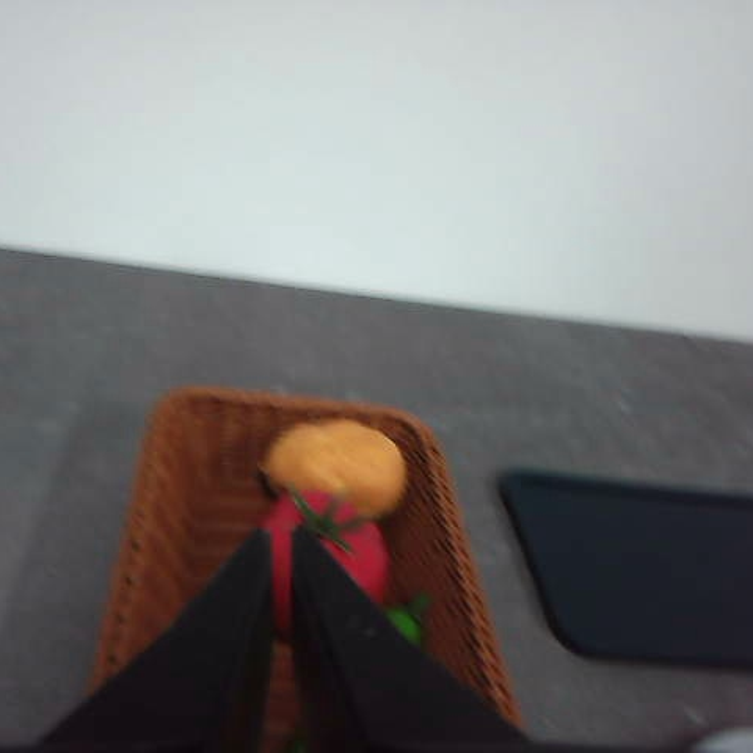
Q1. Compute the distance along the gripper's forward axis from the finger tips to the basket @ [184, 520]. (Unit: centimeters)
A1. 28.1 cm forward.

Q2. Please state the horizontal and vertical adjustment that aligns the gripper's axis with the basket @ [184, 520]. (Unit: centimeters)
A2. Move 6.2 cm to the left and 16.9 cm down.

